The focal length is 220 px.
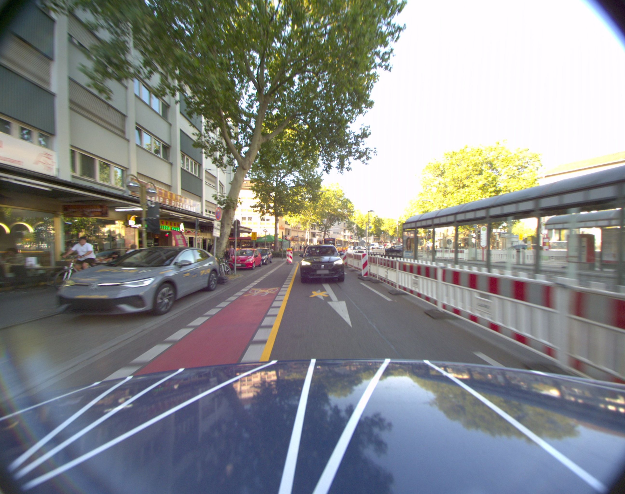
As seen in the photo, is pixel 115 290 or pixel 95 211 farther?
pixel 95 211

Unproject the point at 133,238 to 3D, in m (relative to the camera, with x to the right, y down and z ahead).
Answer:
(-9.96, -0.61, 12.12)

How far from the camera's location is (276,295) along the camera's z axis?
7.77m

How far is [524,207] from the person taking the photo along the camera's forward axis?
5619 millimetres

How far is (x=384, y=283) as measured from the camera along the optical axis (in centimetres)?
790

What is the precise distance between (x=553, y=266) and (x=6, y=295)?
25921 millimetres

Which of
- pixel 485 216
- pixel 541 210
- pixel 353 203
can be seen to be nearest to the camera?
pixel 541 210

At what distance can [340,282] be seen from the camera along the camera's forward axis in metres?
9.78

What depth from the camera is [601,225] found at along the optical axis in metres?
10.9

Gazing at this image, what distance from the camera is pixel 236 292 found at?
331 inches

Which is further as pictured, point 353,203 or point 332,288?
point 353,203

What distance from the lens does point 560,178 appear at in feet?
107

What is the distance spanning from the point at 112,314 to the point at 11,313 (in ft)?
11.7

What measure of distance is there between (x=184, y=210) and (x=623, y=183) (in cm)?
1672

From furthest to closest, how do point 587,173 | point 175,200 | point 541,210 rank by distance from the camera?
point 587,173, point 175,200, point 541,210

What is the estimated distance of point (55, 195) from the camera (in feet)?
24.6

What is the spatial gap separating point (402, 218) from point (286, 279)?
75910 mm

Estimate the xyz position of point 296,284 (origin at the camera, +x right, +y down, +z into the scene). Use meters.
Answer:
(-0.75, 1.55, 9.85)

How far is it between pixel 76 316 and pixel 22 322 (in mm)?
1641

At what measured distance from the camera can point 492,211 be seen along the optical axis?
6.52 meters

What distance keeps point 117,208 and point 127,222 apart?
1.44 meters

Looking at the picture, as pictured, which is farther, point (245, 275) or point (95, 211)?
point (245, 275)

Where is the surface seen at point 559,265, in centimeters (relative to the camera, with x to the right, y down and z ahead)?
(1528, 102, 1363)
